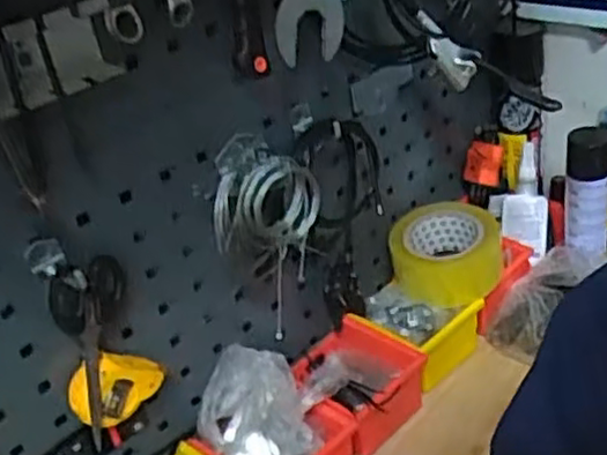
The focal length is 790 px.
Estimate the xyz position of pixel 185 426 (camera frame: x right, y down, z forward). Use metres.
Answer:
(-0.108, 0.189, 0.775)

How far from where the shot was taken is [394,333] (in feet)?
2.727

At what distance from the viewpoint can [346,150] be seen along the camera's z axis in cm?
80.0

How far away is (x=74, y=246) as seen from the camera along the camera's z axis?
2.109 ft

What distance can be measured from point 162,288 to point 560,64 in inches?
20.54

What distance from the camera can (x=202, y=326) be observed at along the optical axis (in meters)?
0.763

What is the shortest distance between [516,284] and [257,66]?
39.6cm

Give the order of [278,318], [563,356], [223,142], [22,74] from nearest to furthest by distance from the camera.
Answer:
[563,356] < [22,74] < [223,142] < [278,318]

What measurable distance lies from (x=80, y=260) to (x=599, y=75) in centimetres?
59.5

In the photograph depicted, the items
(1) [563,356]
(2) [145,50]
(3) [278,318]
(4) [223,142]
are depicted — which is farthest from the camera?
(3) [278,318]

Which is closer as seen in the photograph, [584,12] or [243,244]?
[243,244]

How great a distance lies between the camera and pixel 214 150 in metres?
0.695

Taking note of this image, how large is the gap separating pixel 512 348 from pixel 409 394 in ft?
0.409

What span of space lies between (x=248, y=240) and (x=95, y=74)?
0.601ft

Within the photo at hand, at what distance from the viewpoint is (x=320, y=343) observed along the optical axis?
0.872m

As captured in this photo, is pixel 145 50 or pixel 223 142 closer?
pixel 145 50

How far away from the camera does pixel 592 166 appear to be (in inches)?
35.03

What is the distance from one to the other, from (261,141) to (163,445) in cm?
29.7

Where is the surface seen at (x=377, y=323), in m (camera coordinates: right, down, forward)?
(0.080, 0.104, 0.843)

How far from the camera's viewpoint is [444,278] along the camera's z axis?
830mm

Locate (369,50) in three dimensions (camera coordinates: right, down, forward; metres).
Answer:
(0.066, -0.173, 0.779)

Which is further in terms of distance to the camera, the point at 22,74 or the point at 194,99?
the point at 194,99

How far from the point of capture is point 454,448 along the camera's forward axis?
0.777 metres
